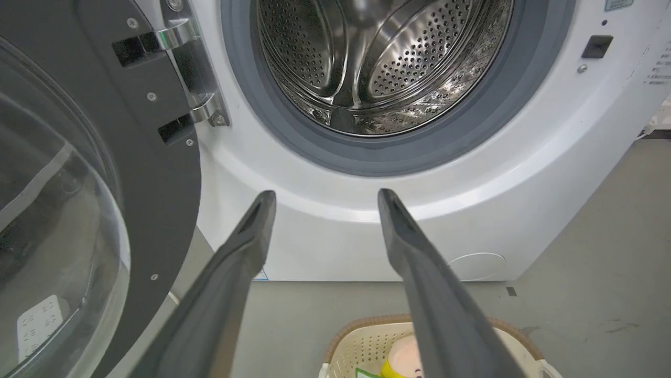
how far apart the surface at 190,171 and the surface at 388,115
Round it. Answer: 12 inches
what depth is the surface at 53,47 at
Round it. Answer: 7 inches
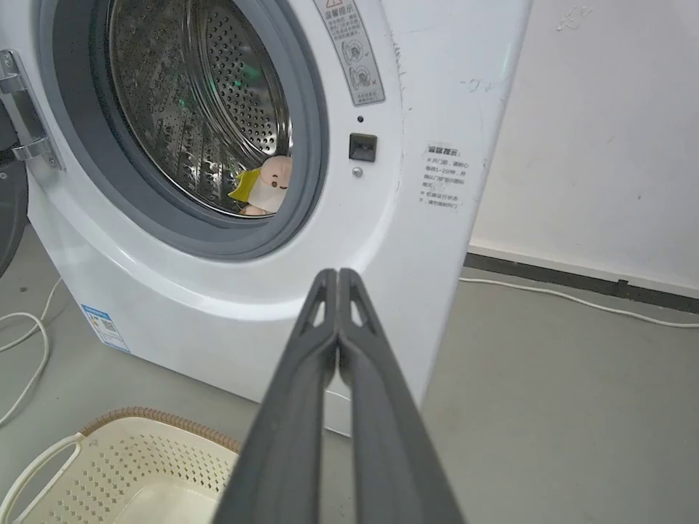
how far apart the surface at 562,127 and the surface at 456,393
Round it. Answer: 21 inches
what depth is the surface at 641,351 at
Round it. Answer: 29 inches
